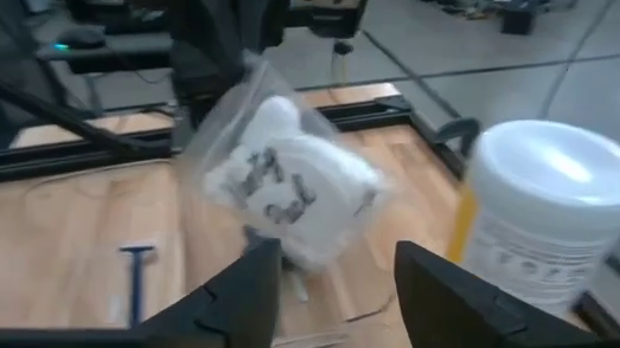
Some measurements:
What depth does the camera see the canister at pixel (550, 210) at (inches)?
9.1 inches
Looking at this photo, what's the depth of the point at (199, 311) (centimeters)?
6.4 centimeters
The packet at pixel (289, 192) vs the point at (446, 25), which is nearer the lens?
the packet at pixel (289, 192)
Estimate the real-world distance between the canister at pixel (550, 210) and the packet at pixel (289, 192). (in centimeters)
17.0 centimeters
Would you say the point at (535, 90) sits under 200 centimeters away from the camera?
no
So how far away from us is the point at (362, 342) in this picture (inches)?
14.9 inches
